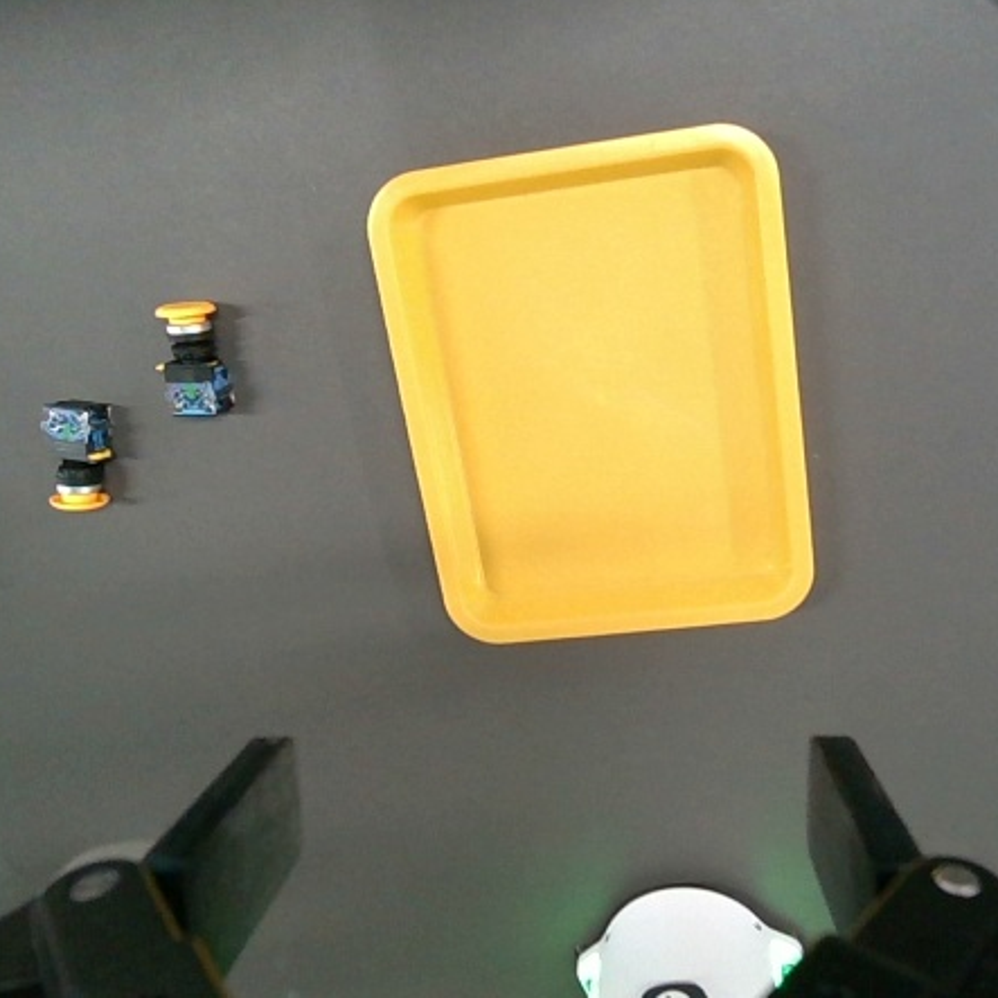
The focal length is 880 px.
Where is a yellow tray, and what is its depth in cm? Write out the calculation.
Location: (600, 379)
Edges: (568, 147), (619, 631)
Span in pixels = sqrt((619 - 568)^2 + (631 - 147)^2) = 487 px
Actual span: about 33.5 cm
Distance = focal length * actual span / span in pixels = 880 * 33.5 / 487 = 60.5 cm
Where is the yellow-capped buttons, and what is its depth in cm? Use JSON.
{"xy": [77, 460], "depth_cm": 64.7}
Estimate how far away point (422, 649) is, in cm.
68.5
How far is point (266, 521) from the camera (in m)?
0.67
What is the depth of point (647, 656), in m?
0.67
